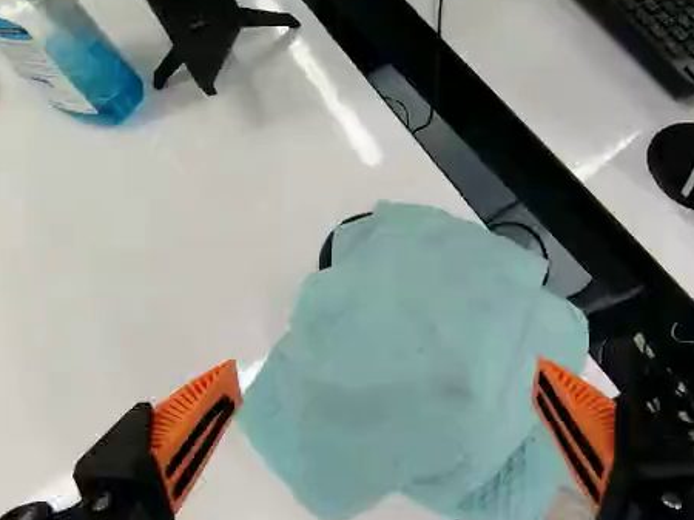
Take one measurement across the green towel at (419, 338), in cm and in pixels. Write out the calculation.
Actual span ≈ 19.9 cm
Opposite edges: (400, 494), (436, 209)
Span in the image = √((436 − 400)² + (494 − 209)²) = 287 px
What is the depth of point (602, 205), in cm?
31.0
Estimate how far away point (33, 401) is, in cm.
27.5
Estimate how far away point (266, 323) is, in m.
0.29
